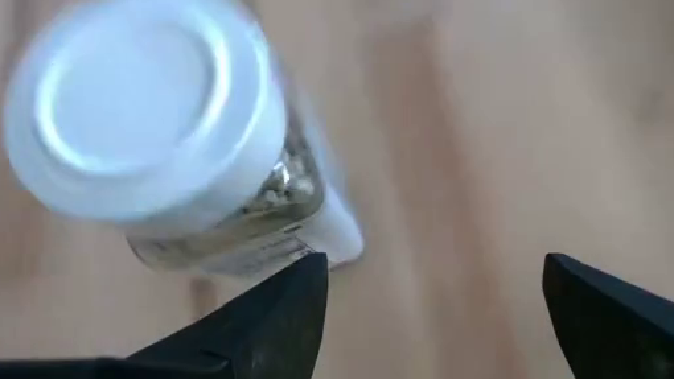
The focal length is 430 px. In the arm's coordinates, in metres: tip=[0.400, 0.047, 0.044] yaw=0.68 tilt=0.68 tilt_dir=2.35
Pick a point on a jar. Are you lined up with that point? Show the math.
Jar: at (180, 131)
Spot straight below the gripper: (438, 291)
Error right in the image ≈ -0.043 m
Error up in the image ≈ 0.015 m
Image right, in the arm's axes = (cos(yaw), sin(yaw)) = (cos(0.68), sin(0.68)) = (0.778, 0.629)
Image up, in the arm's axes = (-sin(yaw), cos(yaw)) = (-0.629, 0.778)
Move = error right × image right + error up × image up = -0.043 × (0.778, 0.629) + 0.015 × (-0.629, 0.778) = (-0.043, -0.015) m
New position = tip + move = (0.400, 0.047) + (-0.043, -0.015) = (0.357, 0.032) m
Length of the move = √((-0.043)² + (-0.015)²) = 0.046 m
Lined up (within 0.02 m)? 0.046 ≥ 0.02, so no
